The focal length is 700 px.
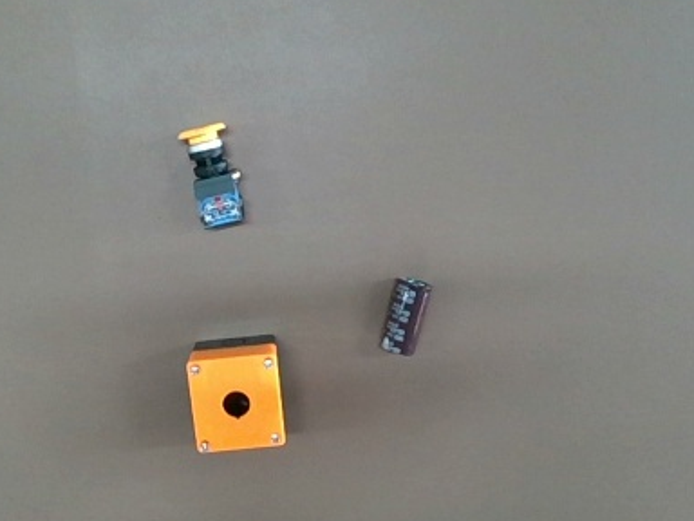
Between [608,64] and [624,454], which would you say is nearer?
[608,64]

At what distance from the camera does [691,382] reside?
65.5 cm

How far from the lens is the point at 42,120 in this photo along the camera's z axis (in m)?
0.556

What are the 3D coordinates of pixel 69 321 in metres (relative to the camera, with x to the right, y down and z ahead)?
(-0.241, 0.053, 0.584)

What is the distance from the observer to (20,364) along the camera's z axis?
0.585 m

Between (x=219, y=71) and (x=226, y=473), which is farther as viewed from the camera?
(x=226, y=473)

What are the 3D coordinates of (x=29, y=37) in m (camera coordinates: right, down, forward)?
(-0.255, -0.180, 0.545)

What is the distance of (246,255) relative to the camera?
593 millimetres

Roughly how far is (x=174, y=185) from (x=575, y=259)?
0.348 m

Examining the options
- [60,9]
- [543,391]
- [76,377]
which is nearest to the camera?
[60,9]

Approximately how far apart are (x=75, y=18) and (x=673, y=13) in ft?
1.573

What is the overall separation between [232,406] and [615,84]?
408mm

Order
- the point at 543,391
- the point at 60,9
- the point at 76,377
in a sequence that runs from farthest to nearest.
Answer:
the point at 543,391 → the point at 76,377 → the point at 60,9

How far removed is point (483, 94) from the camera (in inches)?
23.37

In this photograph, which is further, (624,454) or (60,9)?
(624,454)

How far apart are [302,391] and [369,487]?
0.368 feet

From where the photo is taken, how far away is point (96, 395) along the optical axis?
1.959ft

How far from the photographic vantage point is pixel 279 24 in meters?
0.566

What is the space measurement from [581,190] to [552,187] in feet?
0.082

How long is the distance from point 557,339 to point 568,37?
0.827 feet

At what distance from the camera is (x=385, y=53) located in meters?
0.579

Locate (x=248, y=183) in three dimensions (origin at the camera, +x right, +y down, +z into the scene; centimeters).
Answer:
(-8.3, -6.4, 58.3)

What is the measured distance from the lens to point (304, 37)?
57.0 centimetres
